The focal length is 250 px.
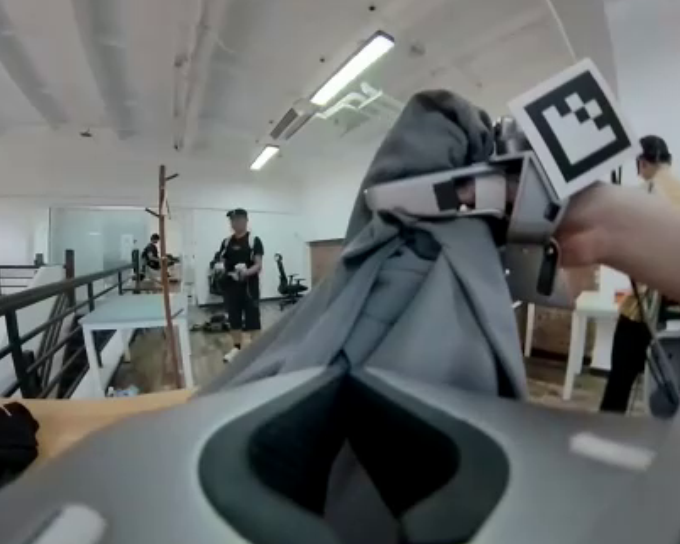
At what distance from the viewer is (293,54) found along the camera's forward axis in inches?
87.88

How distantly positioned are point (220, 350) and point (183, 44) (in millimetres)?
3616

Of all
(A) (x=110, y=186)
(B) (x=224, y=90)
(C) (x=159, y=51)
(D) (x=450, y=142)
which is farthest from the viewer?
(A) (x=110, y=186)

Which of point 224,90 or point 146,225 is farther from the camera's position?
point 146,225

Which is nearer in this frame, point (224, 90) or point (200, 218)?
point (224, 90)

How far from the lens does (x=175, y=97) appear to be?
9.071 ft

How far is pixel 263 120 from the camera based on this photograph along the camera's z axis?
3.72m

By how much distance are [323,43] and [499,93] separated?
2.03 m

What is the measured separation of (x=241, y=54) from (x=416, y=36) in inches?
76.95

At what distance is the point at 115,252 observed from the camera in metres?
4.60

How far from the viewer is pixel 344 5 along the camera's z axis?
1572mm

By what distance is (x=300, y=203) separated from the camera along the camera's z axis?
572.9 cm

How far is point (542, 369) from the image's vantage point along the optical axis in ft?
6.83

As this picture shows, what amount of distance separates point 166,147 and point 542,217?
6.27m

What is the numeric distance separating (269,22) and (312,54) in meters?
0.61

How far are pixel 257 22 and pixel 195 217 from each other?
4.13 metres

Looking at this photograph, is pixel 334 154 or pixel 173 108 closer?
pixel 173 108

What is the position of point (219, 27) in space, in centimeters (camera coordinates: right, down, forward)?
(-124.3, -243.3, 173.6)

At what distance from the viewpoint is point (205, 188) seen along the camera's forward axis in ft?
16.10

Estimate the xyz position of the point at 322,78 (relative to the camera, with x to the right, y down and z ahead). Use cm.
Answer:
(-22.2, -239.5, 262.2)

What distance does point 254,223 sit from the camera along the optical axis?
213.08 inches

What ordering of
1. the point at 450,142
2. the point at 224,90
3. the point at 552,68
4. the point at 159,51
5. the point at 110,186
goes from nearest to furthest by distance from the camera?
the point at 450,142 → the point at 552,68 → the point at 159,51 → the point at 224,90 → the point at 110,186

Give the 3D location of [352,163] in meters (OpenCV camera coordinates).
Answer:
(0.238, -2.007, 4.406)
